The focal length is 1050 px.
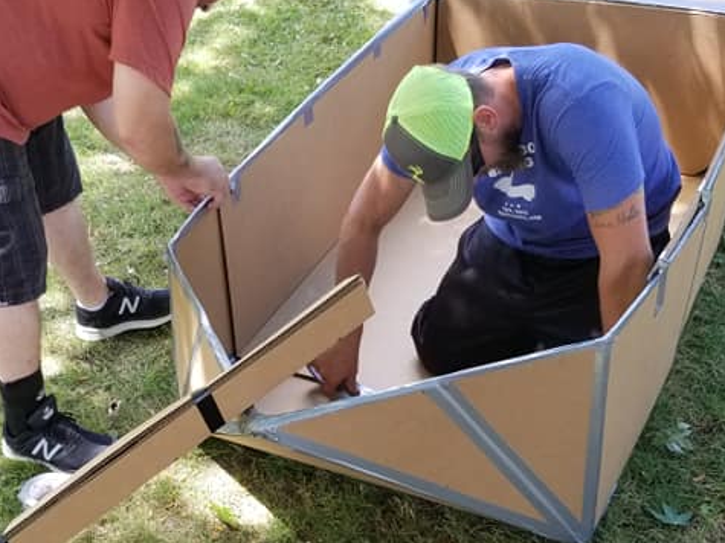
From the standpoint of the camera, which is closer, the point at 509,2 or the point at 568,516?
the point at 568,516

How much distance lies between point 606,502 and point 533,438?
0.42 metres

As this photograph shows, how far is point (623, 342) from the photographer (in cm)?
217

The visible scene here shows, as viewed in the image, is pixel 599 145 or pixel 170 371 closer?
pixel 599 145

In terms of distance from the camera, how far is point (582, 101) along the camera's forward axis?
2.36 metres

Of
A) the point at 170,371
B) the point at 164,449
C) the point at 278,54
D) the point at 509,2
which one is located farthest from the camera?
the point at 278,54

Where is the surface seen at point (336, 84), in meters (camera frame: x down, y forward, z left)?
(-0.56, 3.24, 0.08)

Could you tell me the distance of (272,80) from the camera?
4.54 metres

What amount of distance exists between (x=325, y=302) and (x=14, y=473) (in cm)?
120

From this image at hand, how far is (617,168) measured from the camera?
2343 mm

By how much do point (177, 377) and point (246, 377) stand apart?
29.2 inches

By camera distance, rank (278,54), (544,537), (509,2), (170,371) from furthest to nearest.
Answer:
(278,54) > (509,2) > (170,371) > (544,537)

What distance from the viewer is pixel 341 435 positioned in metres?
2.31

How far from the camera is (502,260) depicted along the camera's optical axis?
281cm

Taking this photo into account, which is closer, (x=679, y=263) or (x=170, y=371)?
(x=679, y=263)

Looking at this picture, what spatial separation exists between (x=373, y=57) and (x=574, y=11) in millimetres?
737

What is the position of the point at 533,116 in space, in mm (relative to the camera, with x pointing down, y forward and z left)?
(-341, 2421, -374)

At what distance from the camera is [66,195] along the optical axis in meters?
2.81

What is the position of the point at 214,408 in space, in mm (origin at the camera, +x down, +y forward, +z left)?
(281, 2120, 304)

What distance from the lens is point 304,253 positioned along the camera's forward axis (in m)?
3.38

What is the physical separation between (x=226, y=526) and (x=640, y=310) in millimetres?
1128

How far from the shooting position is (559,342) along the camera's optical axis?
2.77 m

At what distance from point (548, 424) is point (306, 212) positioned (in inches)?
51.9
